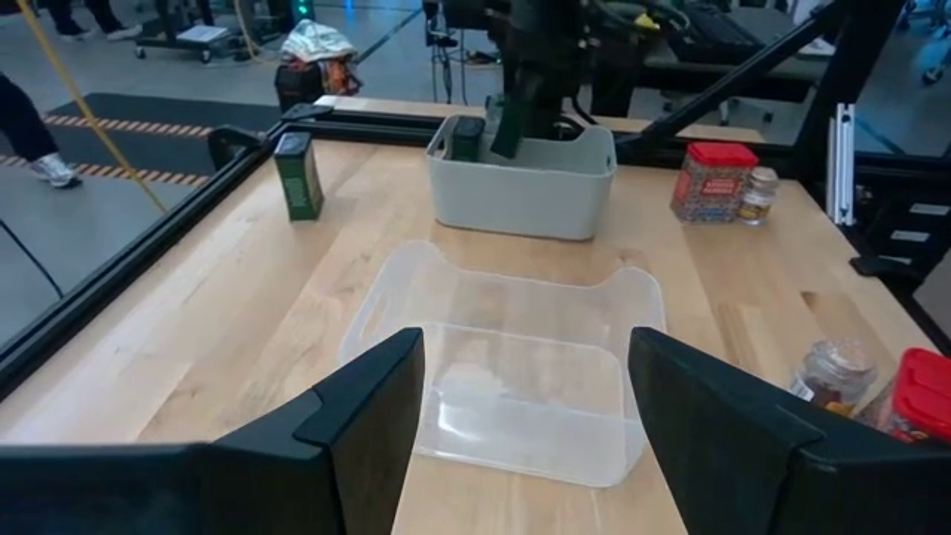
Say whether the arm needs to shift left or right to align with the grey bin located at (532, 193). right
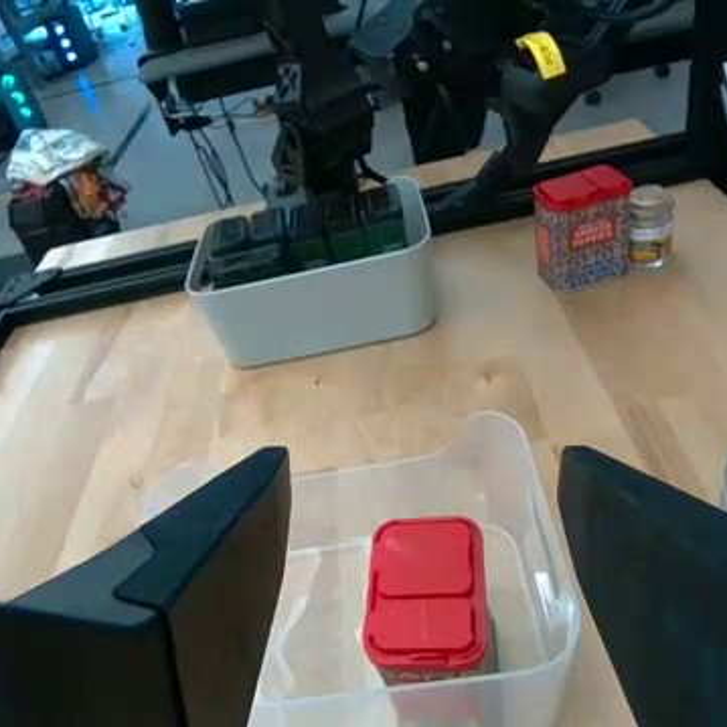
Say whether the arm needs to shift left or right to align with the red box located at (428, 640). right
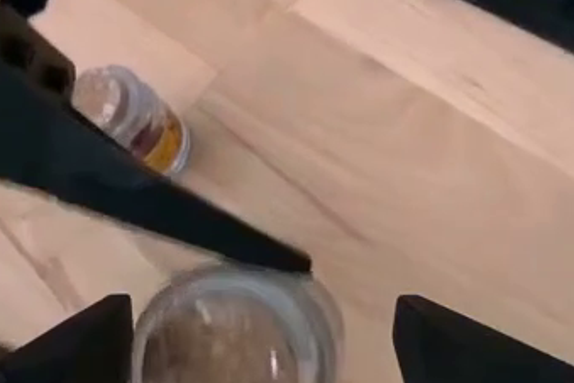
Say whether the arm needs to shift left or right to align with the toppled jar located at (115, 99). left
